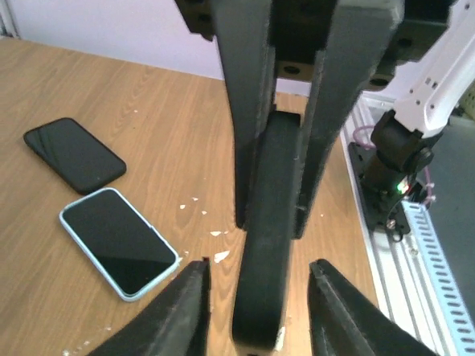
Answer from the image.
**Robot, is the black phone case near 88,189 under 90 cm from your finger tips?
Options: No | Yes**
Yes

**Lateral shift needed to align the end effector with the light blue case near 90,255?
Options: 19 cm to the left | 19 cm to the right**
19 cm to the left

